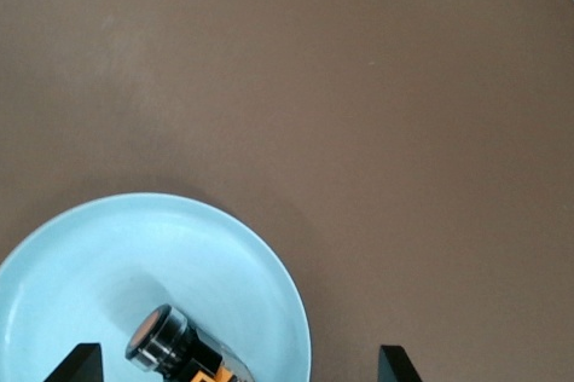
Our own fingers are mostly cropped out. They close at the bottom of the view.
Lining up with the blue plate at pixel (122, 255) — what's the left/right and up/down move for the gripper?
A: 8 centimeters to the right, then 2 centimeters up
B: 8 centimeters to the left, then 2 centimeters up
B

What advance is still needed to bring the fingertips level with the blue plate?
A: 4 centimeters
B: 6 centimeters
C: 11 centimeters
C

